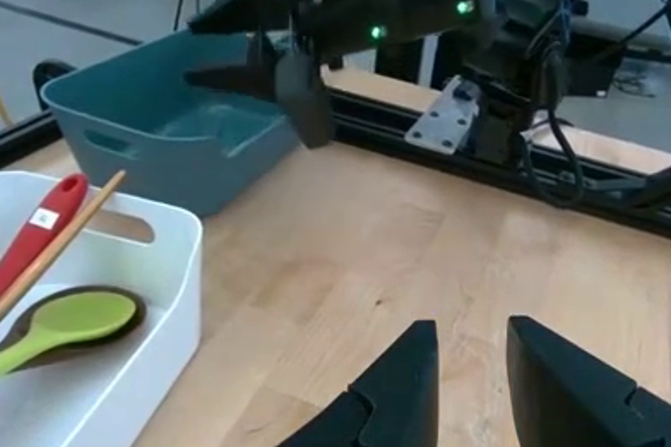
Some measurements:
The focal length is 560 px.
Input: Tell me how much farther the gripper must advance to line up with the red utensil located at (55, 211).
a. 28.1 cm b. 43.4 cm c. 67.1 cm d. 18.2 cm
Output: d
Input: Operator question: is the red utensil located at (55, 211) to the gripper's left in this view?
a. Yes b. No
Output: a
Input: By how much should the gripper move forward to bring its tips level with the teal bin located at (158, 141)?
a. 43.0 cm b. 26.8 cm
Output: b
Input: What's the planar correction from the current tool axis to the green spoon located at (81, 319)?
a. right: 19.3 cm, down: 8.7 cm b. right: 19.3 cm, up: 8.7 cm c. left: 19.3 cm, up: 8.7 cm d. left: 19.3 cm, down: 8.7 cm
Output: d
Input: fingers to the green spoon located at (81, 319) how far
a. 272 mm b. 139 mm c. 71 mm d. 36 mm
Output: a
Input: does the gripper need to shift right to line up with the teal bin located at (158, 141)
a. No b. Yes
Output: a
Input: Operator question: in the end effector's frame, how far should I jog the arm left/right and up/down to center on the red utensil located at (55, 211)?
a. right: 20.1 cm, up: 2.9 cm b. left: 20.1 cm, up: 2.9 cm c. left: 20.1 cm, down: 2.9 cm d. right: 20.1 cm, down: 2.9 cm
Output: c
